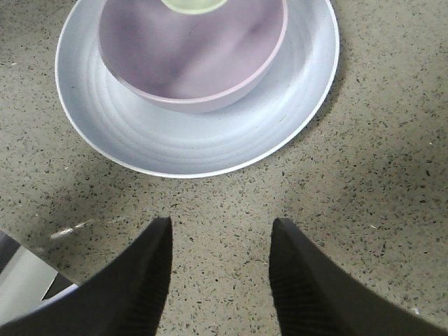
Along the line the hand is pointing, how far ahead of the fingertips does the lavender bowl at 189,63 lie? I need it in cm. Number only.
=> 19.7
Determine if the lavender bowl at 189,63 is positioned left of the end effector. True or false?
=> true
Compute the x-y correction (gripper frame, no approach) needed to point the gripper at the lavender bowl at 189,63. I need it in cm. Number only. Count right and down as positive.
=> [-2.7, -4.0]
